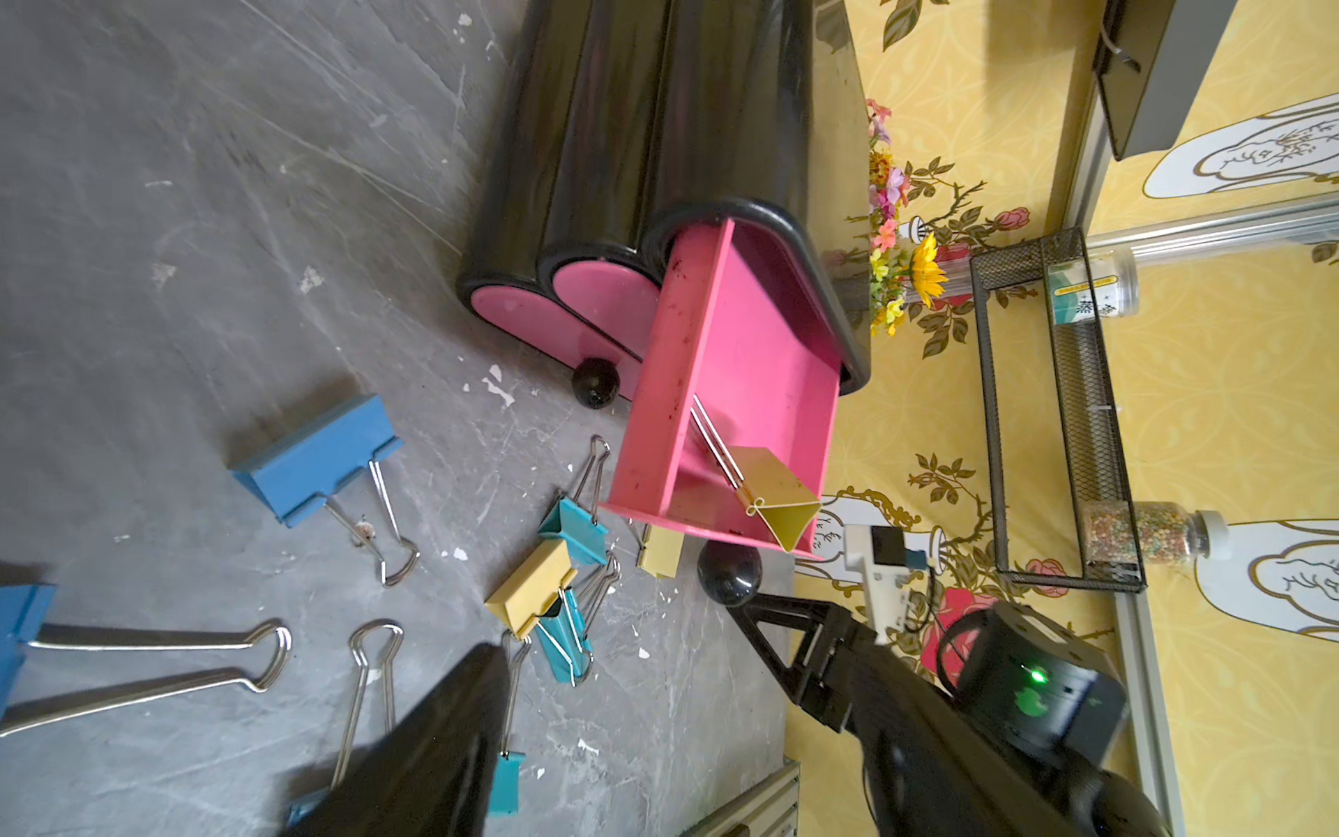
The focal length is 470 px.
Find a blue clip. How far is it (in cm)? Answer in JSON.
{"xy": [300, 472], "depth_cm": 17.5}
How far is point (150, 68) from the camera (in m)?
0.159
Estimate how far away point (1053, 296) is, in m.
0.638
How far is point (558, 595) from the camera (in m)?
0.281
